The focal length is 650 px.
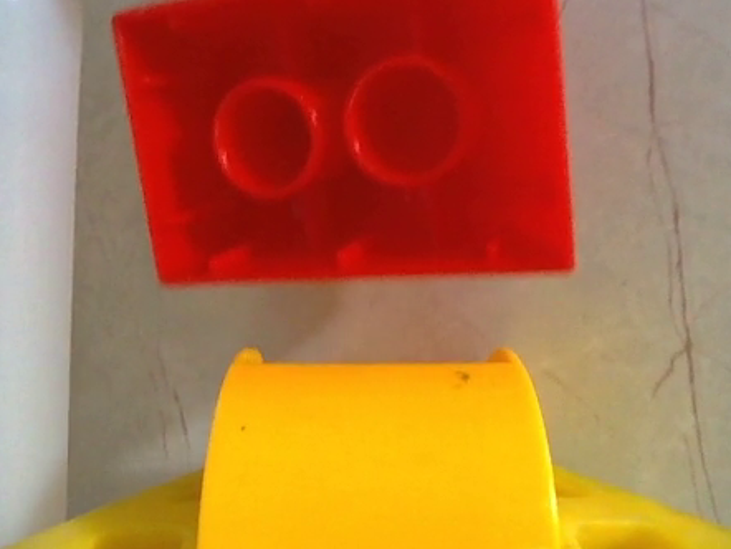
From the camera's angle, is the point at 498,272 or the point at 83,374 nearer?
the point at 498,272

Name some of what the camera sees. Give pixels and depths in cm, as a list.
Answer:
- red brick [348,149]: 6.8 cm
- yellow brick [372,496]: 5.8 cm

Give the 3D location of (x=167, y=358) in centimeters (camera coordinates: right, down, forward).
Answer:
(-3.3, 1.4, 11.0)

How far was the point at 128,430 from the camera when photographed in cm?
11.8

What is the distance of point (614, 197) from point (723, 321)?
20mm

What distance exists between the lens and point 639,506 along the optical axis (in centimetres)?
7.4

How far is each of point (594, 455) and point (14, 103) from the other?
0.08 m

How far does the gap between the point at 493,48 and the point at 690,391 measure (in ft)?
0.17

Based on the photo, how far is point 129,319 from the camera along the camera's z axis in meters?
0.11

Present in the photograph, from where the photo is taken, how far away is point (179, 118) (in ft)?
0.24

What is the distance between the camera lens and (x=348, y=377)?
0.220 feet

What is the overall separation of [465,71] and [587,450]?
5.6 cm

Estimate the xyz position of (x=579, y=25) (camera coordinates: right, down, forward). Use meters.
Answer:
(0.026, -0.030, 0.077)

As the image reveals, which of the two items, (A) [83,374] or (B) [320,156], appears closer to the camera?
(B) [320,156]

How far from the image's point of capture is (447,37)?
6.2cm

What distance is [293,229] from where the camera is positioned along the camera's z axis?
0.237ft

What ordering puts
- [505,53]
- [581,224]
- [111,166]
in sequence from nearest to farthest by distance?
[505,53] → [581,224] → [111,166]

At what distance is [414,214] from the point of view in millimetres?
67
